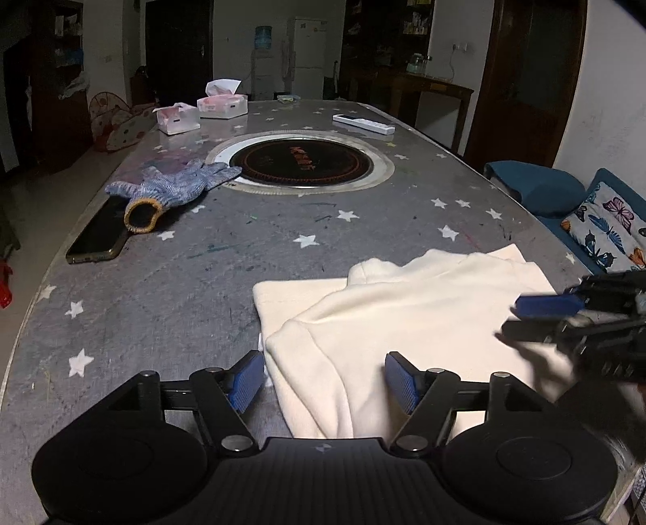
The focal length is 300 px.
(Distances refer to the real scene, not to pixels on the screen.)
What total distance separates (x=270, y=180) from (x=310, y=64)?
4458 mm

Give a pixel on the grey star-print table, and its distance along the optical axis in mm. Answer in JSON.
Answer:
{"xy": [182, 290], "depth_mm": 236}

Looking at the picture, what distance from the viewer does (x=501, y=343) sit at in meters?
0.194

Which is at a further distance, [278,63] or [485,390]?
[278,63]

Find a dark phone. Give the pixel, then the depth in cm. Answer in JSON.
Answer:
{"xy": [99, 234], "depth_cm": 27.4}

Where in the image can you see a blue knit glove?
[178,190]

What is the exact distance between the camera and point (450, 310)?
21.7 centimetres

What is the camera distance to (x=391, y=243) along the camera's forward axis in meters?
0.306

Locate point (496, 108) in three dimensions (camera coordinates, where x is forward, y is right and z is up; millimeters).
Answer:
(1863, 1416, 1454)

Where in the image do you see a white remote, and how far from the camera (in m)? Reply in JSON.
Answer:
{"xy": [363, 124], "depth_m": 0.638}

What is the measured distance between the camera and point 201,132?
58.6 cm

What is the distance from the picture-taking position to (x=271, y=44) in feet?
11.352

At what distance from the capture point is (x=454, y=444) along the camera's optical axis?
55mm

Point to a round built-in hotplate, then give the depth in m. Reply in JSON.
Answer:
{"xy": [301, 161], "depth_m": 0.467}

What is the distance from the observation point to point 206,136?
0.562 meters

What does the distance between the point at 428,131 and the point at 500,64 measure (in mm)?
1159

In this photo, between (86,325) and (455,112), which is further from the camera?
(455,112)

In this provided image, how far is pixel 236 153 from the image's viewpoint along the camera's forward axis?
0.489 meters

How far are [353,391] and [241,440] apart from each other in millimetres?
112

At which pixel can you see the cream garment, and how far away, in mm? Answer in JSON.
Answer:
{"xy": [404, 311], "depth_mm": 214}

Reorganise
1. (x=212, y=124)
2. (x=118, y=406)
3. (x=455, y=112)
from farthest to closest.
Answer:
(x=455, y=112) > (x=212, y=124) > (x=118, y=406)

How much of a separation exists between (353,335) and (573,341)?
0.146m

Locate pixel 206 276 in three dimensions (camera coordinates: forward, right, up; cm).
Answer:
(25.1, -10.4, 0.7)
